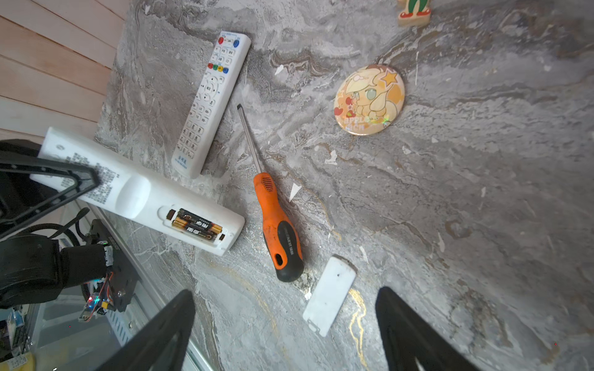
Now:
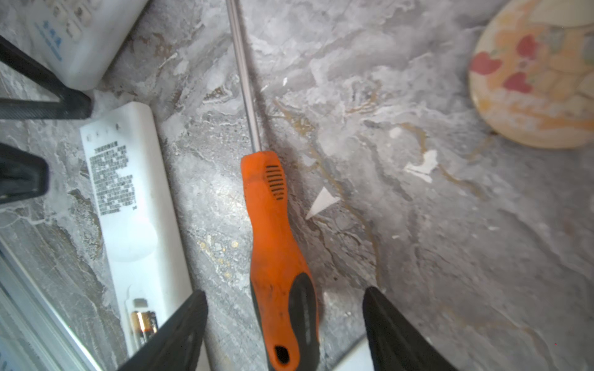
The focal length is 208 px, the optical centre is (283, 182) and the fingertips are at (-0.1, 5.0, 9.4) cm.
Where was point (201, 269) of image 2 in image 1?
[245, 248]
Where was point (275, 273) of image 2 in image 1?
[270, 221]
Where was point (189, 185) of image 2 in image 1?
[235, 204]
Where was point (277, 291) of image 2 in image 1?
[272, 228]
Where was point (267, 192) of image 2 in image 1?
[264, 188]
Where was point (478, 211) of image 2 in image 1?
[360, 170]
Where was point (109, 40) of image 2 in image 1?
[203, 151]
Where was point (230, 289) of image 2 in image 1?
[260, 255]
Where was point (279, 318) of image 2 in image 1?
[274, 239]
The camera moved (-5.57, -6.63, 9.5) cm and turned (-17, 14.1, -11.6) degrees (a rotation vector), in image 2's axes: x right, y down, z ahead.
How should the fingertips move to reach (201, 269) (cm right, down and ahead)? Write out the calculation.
Match in image 1: (245, 248)
Lens distortion: small
Without the rotation = (245, 248) rotated by (17, -14.1, 11.6) degrees = (184, 172)
Parallax in y = 172 - 269 = -97 px
Pixels from centre = 172 - 182 = -10 px
Depth = (focal length × move down - pixels from centre × move ahead) / parallax = (208 × (-6.63) - (-10) × 9.5) / (-97) = (-1379.04 - (-95)) / (-97) = -1284.04 / (-97) = 13.2 cm
Right of the camera ≈ -5.2 cm
Down from the camera ≈ 5.2 cm
Offset = (right, down, depth) - fingertips = (-5.2, 5.2, 13.2) - (-0.1, 5.0, 9.4) = (-5.1, 0.2, 3.8) cm
Between the fingers? no
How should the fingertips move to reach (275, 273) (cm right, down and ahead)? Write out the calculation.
Match in image 1: (270, 221)
Lens distortion: small
Without the rotation = (270, 221) rotated by (17, -14.1, 11.6) degrees = (215, 150)
Parallax in y = 150 - 273 = -123 px
Pixels from centre = 150 - 182 = -32 px
Depth = (focal length × move down - pixels from centre × move ahead) / parallax = (208 × (-6.63) - (-32) × 9.5) / (-123) = (-1379.04 - (-304)) / (-123) = -1075.04 / (-123) = 8.7 cm
Right of the camera ≈ -0.4 cm
Down from the camera ≈ 3.6 cm
Offset = (right, down, depth) - fingertips = (-0.4, 3.6, 8.7) - (-0.1, 5.0, 9.4) = (-0.3, -1.4, -0.7) cm
Between the fingers? maybe
